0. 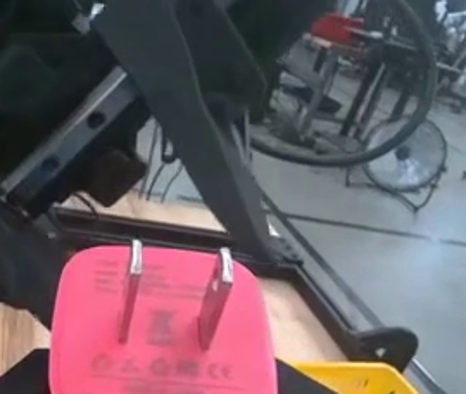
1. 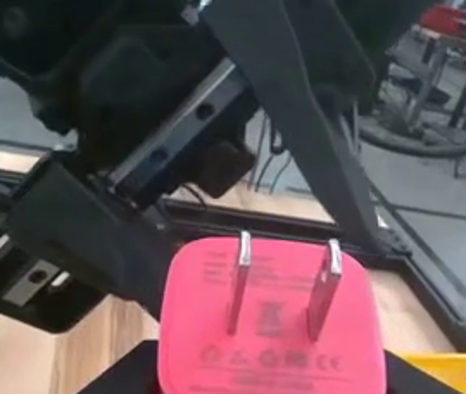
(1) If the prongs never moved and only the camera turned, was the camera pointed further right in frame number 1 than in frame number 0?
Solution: no
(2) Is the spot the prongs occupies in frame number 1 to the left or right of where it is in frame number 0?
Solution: right
